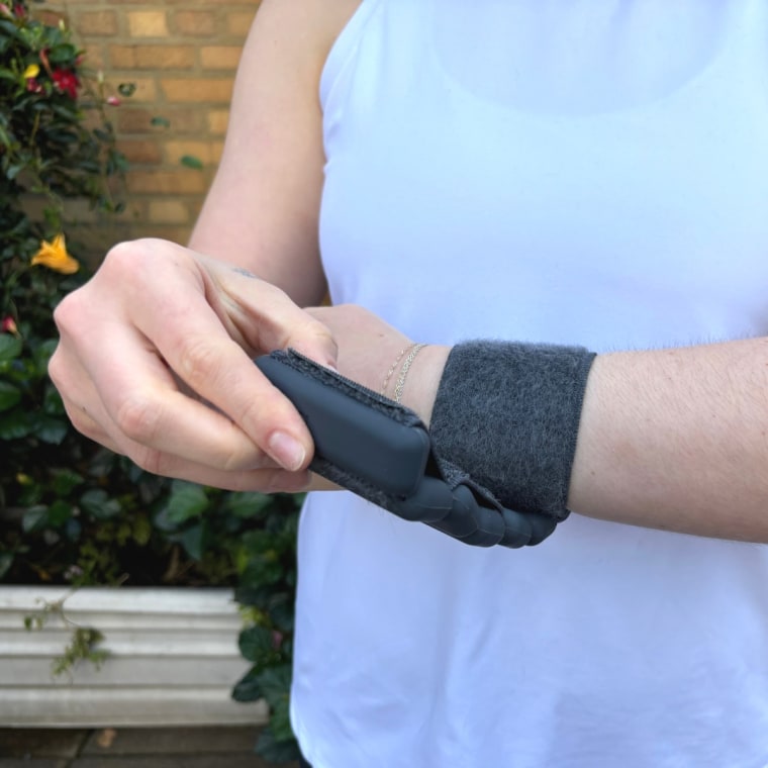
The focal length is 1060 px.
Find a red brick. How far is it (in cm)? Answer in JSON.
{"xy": [152, 57], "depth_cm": 261.7}
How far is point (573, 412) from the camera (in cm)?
89.0
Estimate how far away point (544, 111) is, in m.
1.036
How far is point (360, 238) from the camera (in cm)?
110.6
